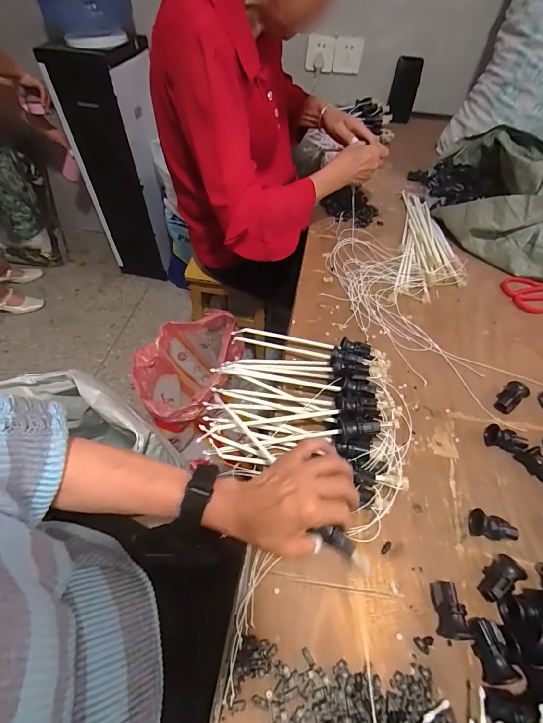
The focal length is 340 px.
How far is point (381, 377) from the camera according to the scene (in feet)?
1.493

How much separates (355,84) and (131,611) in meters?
1.438

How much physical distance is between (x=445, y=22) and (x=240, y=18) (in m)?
0.958

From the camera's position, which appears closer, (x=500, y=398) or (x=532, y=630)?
(x=532, y=630)

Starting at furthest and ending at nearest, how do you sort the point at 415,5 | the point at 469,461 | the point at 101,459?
the point at 415,5 → the point at 469,461 → the point at 101,459

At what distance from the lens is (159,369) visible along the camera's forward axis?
85.3 centimetres

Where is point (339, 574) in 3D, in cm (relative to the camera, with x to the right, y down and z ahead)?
(7.3, 23.1, 36.6)

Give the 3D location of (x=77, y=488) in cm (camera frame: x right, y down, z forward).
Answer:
(-17.1, 11.2, 29.9)

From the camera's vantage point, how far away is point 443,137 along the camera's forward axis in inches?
39.21

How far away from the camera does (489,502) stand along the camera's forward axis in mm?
422

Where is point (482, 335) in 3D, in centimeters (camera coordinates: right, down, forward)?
(36.1, -4.5, 57.9)

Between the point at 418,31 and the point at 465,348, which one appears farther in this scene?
the point at 418,31

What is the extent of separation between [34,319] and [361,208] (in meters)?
1.358

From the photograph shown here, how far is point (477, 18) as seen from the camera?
1050mm

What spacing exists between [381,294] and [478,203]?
0.275 m

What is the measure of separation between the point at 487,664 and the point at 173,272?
1.549 meters

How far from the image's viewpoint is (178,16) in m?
0.487

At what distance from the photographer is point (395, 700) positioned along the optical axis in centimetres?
30.7

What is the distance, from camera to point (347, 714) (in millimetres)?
299

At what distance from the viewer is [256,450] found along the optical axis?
16.69 inches

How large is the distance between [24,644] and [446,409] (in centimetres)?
50.4

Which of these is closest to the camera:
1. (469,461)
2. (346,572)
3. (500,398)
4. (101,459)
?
(101,459)

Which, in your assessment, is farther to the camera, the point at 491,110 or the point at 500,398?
the point at 491,110
